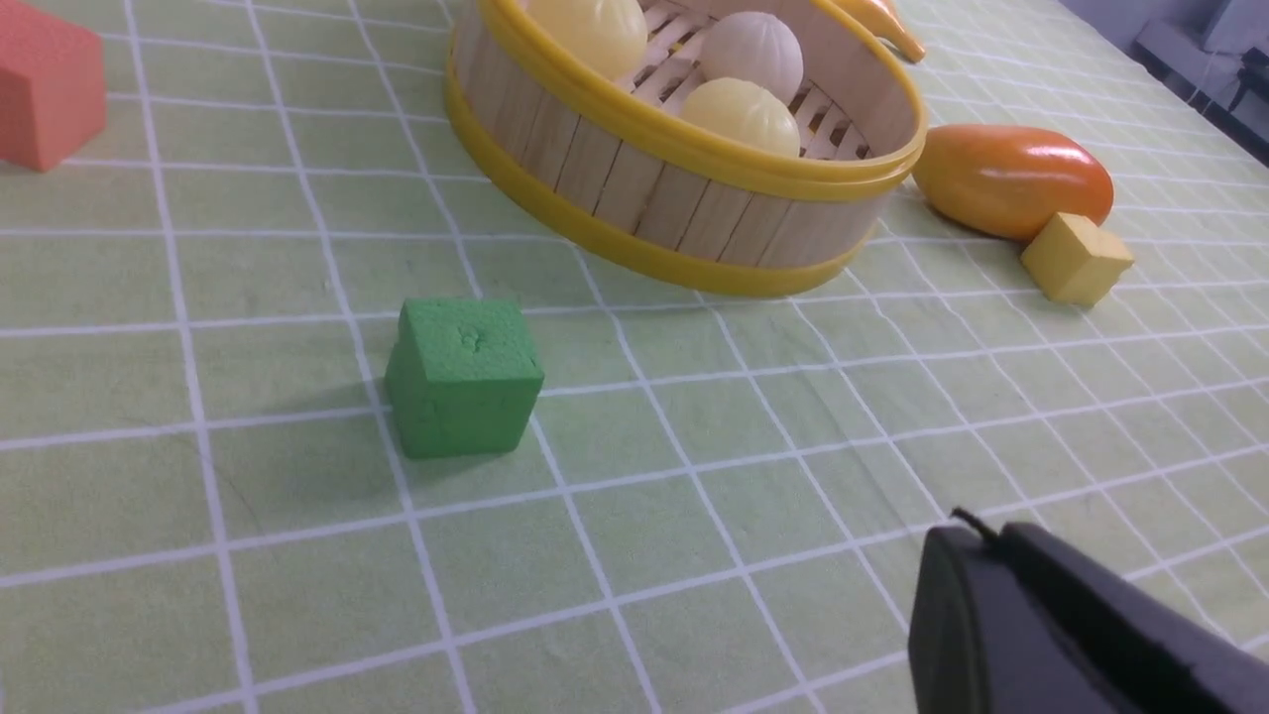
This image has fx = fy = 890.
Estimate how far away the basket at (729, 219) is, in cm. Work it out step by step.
Actual span ≈ 19.5 cm
Opposite edges: (466, 148), (921, 148)
Span in pixels = 921 - 466 = 455 px
Distance from the camera = focal length * actual span / span in pixels = 890 * 19.5 / 455 = 38.1 cm
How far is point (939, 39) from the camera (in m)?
0.727
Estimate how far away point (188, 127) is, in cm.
32.3
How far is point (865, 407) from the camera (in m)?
0.360
